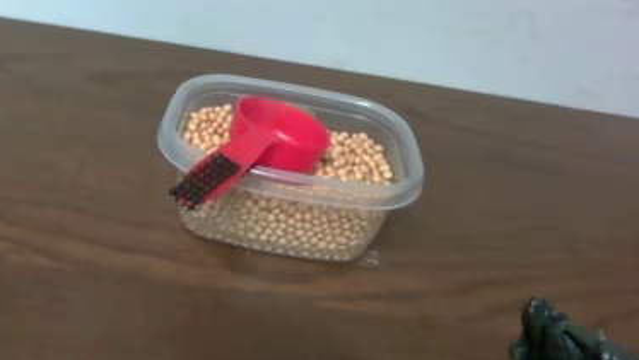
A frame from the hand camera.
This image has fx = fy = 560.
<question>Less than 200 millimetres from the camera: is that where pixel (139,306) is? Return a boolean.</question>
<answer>False</answer>
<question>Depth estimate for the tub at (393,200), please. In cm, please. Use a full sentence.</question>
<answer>From where the picture was taken, the tub at (393,200) is about 31.7 centimetres away.</answer>
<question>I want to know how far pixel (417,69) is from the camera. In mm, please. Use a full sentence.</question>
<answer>The estimated depth of pixel (417,69) from the camera is 635 millimetres.</answer>
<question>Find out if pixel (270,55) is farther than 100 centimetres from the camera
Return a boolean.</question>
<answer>False</answer>
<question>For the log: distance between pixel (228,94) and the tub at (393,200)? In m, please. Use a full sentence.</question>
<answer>The tub at (393,200) lies at a distance from pixel (228,94) of about 0.142 metres.</answer>
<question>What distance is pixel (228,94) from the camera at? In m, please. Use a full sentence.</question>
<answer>The camera sees pixel (228,94) at a depth of 0.383 metres.</answer>
